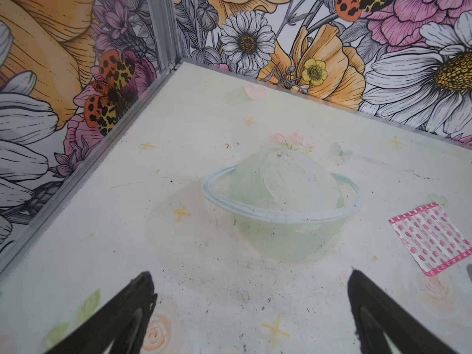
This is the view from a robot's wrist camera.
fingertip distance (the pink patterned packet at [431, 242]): 0.374 m
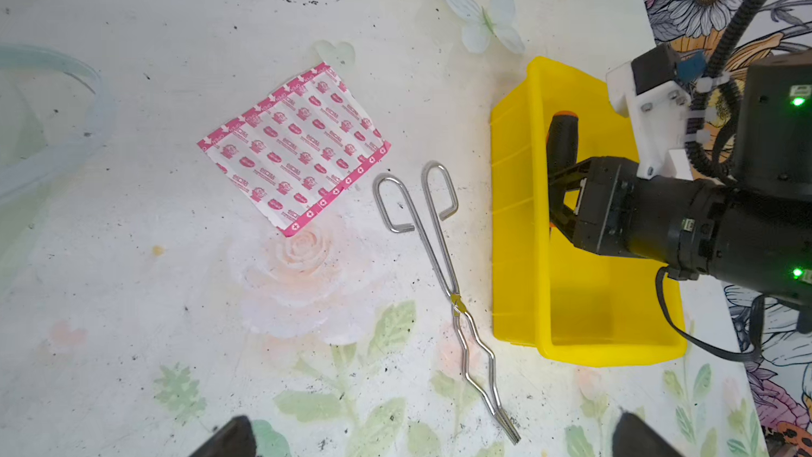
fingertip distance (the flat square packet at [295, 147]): 0.243 m
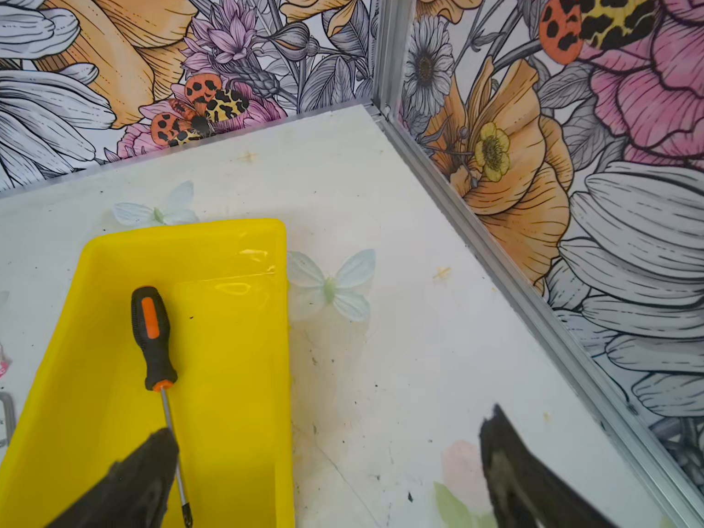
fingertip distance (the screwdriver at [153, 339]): 0.240 m
